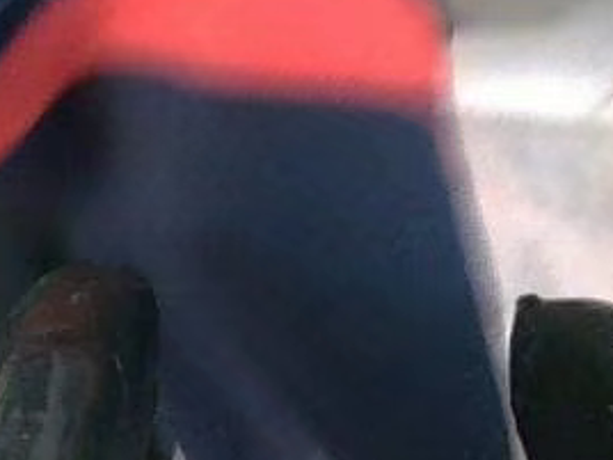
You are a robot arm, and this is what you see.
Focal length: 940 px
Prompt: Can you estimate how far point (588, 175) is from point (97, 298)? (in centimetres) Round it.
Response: 99

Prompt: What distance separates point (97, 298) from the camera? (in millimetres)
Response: 82

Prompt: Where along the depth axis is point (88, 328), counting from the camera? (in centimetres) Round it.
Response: 8

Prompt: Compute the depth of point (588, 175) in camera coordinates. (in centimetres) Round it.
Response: 101

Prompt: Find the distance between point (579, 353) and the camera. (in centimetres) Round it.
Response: 9

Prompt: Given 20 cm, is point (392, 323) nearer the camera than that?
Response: yes

